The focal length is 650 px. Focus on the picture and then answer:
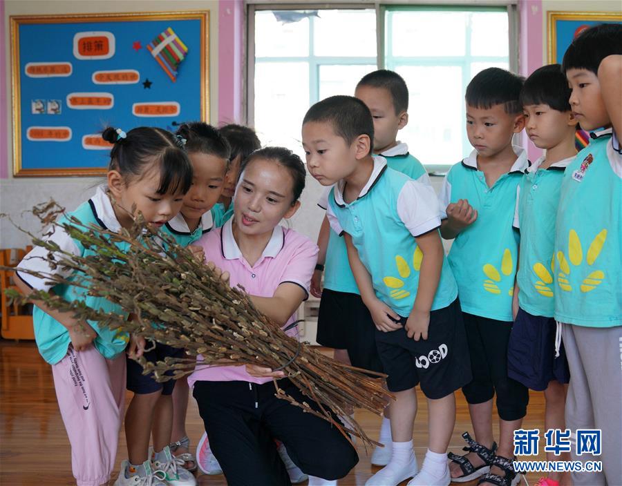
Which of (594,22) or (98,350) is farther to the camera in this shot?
(594,22)

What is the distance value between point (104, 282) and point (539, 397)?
222 centimetres

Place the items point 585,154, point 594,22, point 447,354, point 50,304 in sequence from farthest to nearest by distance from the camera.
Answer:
point 594,22 > point 447,354 > point 585,154 > point 50,304

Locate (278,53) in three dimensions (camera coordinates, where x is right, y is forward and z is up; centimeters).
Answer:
(-23, 455, 134)

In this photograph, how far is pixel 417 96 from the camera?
14.9ft

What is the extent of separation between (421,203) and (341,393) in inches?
22.1

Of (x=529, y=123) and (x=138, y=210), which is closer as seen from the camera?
(x=138, y=210)

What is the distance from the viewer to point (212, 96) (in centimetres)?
436

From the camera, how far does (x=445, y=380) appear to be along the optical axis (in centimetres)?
189

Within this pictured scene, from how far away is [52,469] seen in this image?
205 cm

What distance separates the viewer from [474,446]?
6.68 ft

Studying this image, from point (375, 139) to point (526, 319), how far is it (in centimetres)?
74

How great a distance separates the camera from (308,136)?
70.4 inches

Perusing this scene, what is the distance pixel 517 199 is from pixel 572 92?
1.31 feet

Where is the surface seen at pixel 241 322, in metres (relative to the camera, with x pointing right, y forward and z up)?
(-0.16, 1.49, -0.18)

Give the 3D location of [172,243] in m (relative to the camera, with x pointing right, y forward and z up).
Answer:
(-0.32, 1.50, 0.00)

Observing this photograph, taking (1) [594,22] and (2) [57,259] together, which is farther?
(1) [594,22]

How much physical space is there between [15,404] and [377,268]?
6.08 feet

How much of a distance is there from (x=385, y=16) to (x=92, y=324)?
3511mm

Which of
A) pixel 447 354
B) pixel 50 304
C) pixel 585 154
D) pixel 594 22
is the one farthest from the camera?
pixel 594 22

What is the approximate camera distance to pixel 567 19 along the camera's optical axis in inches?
166

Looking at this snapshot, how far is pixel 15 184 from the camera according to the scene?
4484 mm

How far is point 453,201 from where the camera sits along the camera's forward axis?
6.70 feet
